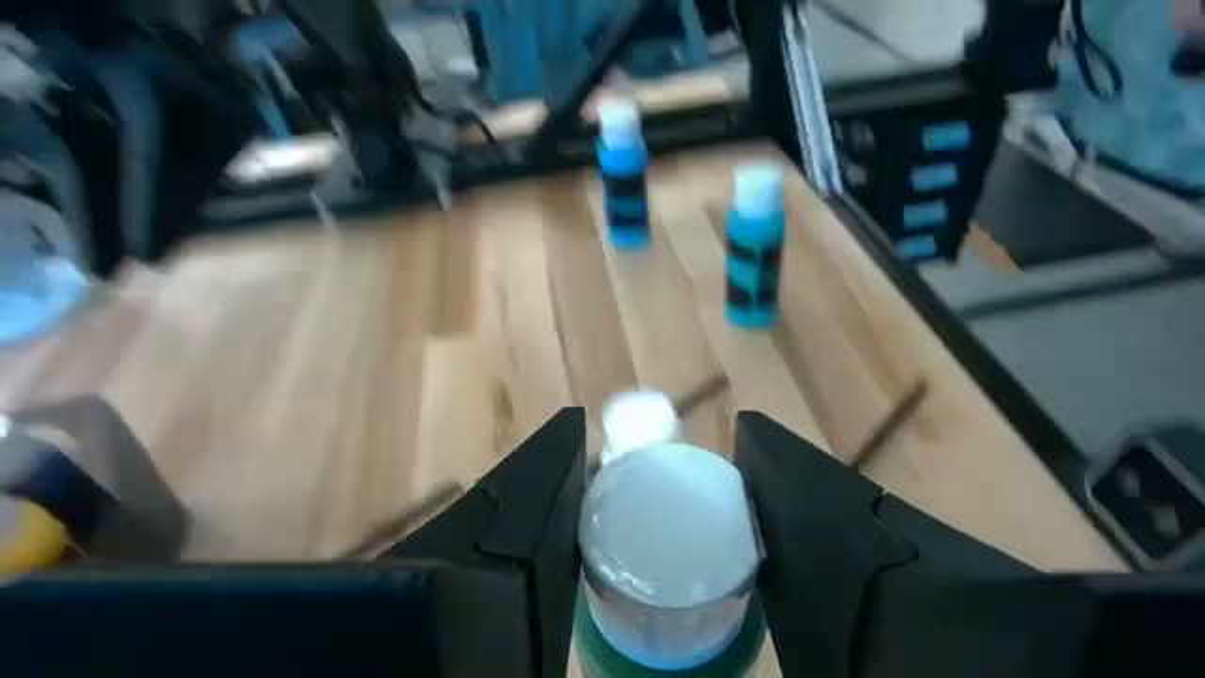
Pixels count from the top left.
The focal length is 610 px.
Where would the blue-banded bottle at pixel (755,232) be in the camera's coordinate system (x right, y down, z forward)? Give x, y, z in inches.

(3.3, -2.5, 13.6)

